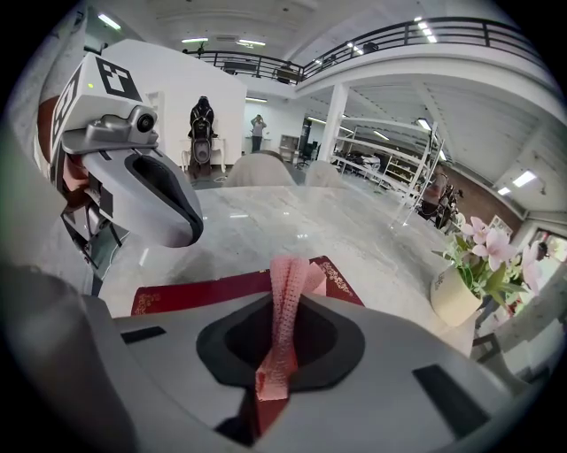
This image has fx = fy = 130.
depth from camera for the cover at [202, 296]
(in centimeters)
Answer: 10.1 centimeters.
depth from camera for the cloth at [285, 305]
(in centimeters)
Answer: 8.3 centimeters.
depth from camera for the spot at pixel [168, 266]
(in centimeters)
Answer: 15.6 centimeters.
depth from camera for the spot at pixel [284, 213]
(in centimeters)
Answer: 32.7 centimeters.
